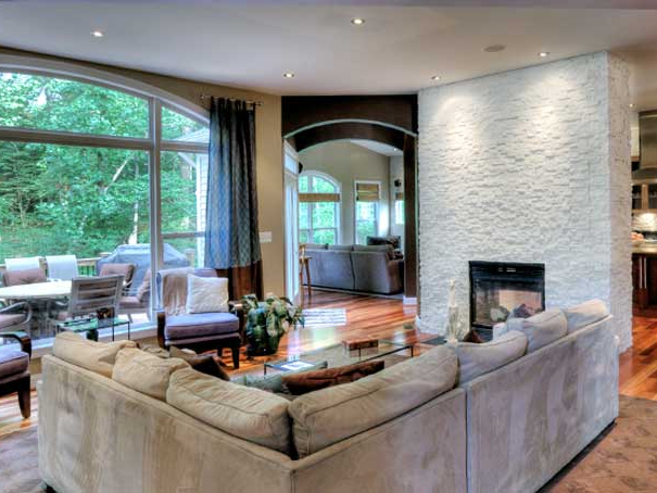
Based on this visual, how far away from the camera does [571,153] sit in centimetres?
507

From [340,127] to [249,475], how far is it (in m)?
7.22

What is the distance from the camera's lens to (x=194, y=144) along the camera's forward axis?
5.89 meters

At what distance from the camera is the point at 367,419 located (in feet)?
5.72

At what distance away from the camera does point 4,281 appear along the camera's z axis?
478cm

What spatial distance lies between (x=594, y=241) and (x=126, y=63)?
489 centimetres

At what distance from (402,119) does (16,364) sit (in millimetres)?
4944

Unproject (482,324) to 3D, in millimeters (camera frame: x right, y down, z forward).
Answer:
(1787, 900, 5893)

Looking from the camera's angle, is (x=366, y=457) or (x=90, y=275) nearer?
(x=366, y=457)

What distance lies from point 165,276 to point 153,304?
500mm

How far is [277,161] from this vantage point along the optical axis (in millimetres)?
6547

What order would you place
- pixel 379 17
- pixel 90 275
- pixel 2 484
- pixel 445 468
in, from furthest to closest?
pixel 90 275, pixel 379 17, pixel 2 484, pixel 445 468

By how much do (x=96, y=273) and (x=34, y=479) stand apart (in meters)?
2.70

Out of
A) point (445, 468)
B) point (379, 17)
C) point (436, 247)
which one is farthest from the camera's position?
point (436, 247)

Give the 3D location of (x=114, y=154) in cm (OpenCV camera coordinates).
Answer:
(-223, -96, 535)

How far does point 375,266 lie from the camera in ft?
30.3

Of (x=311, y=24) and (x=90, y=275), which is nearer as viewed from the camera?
(x=311, y=24)

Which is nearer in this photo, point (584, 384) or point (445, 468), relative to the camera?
point (445, 468)

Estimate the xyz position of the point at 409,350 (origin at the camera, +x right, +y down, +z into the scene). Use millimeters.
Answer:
(700, 890, 4375)

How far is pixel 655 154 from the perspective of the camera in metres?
7.21

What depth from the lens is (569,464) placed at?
2863 millimetres

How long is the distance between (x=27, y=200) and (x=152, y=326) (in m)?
1.75

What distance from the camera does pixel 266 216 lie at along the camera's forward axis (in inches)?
255
